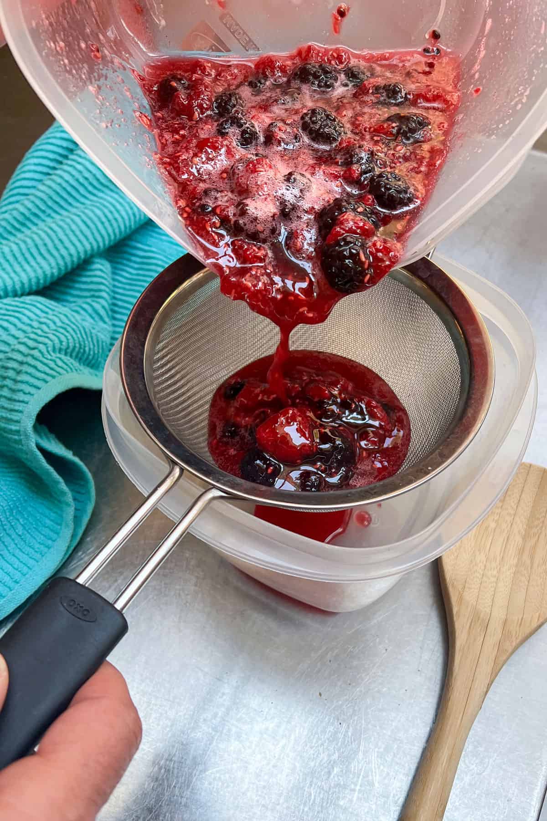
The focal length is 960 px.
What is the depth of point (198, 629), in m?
0.44
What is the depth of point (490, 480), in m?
0.42
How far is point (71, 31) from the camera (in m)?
0.38
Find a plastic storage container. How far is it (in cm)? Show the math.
Pixel: (392, 520)
Opposite edges: (195, 533), (530, 431)
Size in pixels = sqrt((530 - 195)^2 + (533 - 431)^2) = 350 px
Real size ≈ 15.3 cm
Depth = focal length * real size / size in pixels = 960 * 15.3 / 350 = 42.0 cm
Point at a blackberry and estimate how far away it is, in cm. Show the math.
Pixel: (346, 263)
Opposite edges: (344, 234), (348, 293)
Size in pixels = sqrt((348 - 344)^2 + (293 - 234)^2) = 59 px
Real size ≈ 2.3 cm
Depth = focal length * real size / size in pixels = 960 * 2.3 / 59 = 37.4 cm
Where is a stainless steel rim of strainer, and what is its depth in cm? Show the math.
Pixel: (353, 497)
Opposite edges: (123, 386), (490, 389)
Size in pixels = sqrt((490 - 123)^2 + (389 - 386)^2) = 367 px
Real size ≈ 15.7 cm
Depth = focal length * real size / size in pixels = 960 * 15.7 / 367 = 41.1 cm
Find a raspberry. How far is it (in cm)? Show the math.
Pixel: (340, 209)
Opposite edges: (317, 217), (373, 210)
Size in pixels = sqrt((373 - 317)^2 + (217 - 210)^2) = 56 px
Real size ≈ 2.2 cm
Depth = focal length * real size / size in pixels = 960 * 2.2 / 56 = 37.7 cm
